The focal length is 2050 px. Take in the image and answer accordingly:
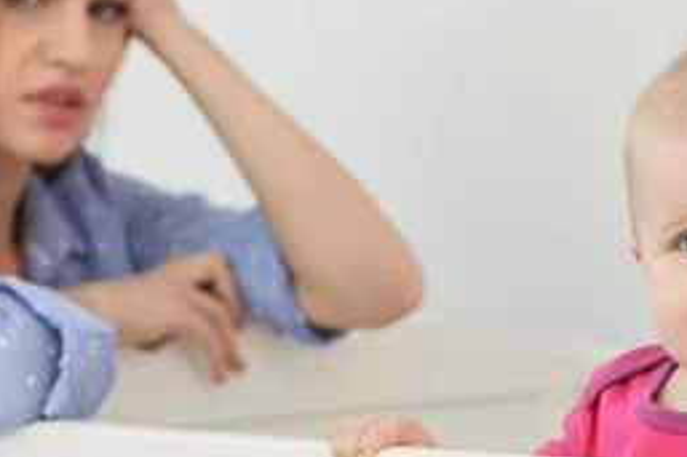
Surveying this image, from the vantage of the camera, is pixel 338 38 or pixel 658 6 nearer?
pixel 658 6

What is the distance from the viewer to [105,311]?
4.09 feet

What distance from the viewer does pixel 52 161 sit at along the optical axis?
134cm

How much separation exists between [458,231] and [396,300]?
1.01 feet

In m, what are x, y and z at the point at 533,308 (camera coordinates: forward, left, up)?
(1.60, -0.15, -0.06)

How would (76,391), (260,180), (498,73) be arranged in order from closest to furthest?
(76,391) < (260,180) < (498,73)

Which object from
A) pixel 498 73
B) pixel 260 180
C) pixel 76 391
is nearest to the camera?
pixel 76 391

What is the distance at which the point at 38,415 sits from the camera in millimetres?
1102

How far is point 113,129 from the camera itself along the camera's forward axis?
80.0 inches

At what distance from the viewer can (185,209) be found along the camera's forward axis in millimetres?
1493

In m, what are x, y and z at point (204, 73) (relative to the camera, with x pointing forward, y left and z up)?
(1.38, 0.09, 0.10)

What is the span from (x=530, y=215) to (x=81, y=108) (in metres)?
0.42

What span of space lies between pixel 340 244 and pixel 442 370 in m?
0.11

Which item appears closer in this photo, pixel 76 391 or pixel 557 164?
pixel 76 391

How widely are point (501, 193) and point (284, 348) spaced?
13.7 inches

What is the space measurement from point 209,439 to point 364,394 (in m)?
0.40

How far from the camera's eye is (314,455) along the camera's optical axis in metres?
0.90

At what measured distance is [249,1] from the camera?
1.86m

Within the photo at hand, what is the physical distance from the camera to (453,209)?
5.48 feet

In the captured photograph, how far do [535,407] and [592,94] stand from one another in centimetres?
26

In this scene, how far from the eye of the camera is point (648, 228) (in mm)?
879

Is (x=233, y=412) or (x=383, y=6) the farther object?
(x=383, y=6)

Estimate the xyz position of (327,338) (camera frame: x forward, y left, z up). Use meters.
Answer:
(1.34, 0.01, -0.07)
